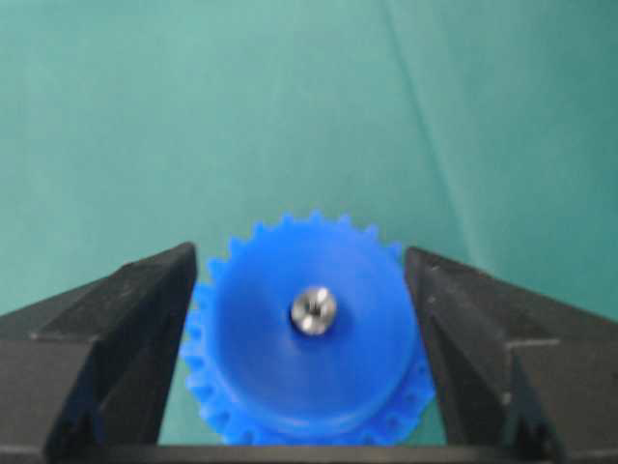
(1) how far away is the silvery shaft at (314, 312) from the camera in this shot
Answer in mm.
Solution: 171 millimetres
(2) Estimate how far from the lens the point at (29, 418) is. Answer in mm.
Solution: 71 millimetres
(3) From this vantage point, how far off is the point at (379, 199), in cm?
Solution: 23.9 centimetres
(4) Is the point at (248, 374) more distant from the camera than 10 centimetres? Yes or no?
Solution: yes
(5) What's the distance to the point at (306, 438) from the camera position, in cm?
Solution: 17.1 centimetres
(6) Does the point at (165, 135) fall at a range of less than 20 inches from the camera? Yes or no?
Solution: yes
